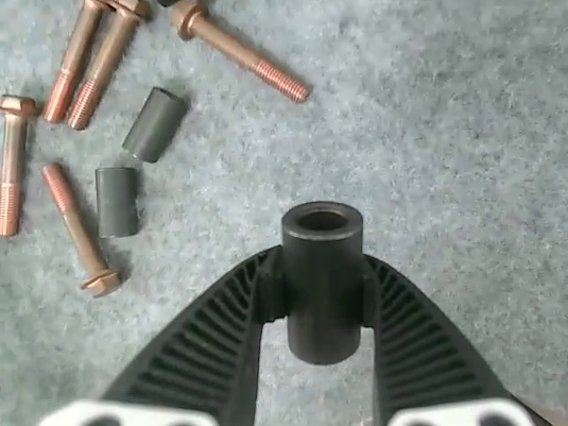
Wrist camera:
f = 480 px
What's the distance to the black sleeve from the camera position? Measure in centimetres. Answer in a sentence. Measured from the camera, the black sleeve is 11.2 centimetres away.
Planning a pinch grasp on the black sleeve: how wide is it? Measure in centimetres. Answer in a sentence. To grasp the black sleeve, the gripper must open about 1.9 centimetres.
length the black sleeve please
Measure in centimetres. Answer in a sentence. The actual length of the black sleeve is close to 4.3 centimetres.
